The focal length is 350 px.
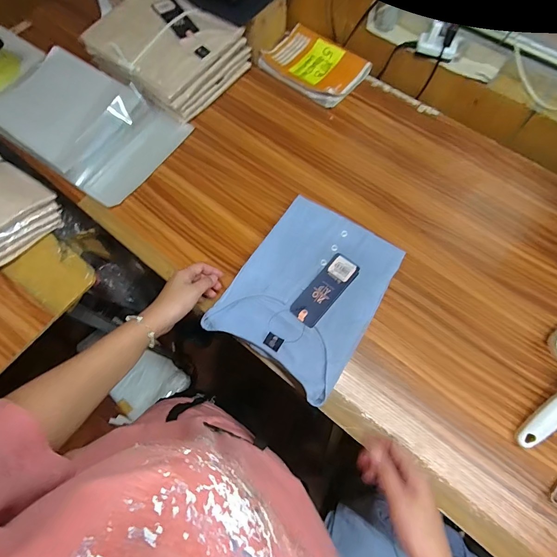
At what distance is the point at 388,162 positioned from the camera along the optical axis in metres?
0.685

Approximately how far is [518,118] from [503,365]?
458 mm

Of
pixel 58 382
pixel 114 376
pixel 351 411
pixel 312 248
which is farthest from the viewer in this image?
pixel 312 248

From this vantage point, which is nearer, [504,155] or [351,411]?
[351,411]

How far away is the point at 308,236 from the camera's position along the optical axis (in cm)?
57.1

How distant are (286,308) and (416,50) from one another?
1.851 feet

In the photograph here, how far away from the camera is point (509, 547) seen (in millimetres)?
440

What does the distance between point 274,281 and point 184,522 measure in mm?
380

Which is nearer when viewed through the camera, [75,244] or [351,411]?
[351,411]

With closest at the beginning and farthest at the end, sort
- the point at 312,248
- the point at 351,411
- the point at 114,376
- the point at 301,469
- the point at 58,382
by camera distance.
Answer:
1. the point at 58,382
2. the point at 114,376
3. the point at 351,411
4. the point at 312,248
5. the point at 301,469

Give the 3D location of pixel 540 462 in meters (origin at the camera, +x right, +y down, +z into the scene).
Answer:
(0.360, 0.253, 0.477)

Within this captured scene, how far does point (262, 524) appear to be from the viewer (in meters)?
0.233

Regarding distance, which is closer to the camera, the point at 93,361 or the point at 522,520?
the point at 93,361

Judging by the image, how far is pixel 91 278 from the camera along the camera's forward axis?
1.923 feet

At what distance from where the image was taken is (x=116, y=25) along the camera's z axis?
69.2 centimetres

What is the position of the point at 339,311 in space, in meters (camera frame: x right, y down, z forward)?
(0.092, 0.050, 0.526)

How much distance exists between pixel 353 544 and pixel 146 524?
801 mm

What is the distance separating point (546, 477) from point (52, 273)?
811mm

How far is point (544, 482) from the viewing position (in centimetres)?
46.9

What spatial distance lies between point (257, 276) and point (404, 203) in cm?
32.4

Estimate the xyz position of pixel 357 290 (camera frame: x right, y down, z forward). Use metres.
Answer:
(0.121, 0.018, 0.534)

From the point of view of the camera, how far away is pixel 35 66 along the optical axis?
2.537ft

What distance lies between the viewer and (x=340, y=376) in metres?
0.521
